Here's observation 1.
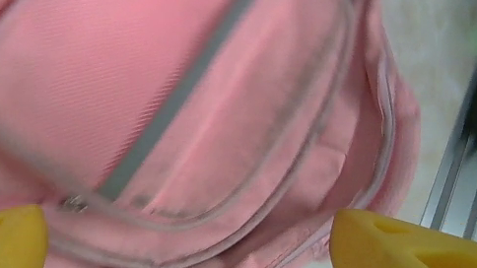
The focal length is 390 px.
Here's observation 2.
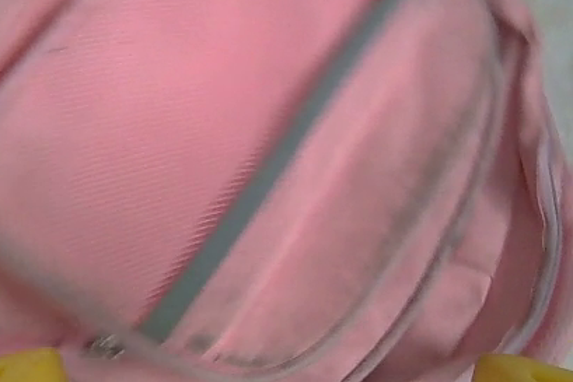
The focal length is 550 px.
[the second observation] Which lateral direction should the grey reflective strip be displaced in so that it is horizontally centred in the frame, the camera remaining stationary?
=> right
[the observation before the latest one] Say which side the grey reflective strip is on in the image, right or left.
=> left
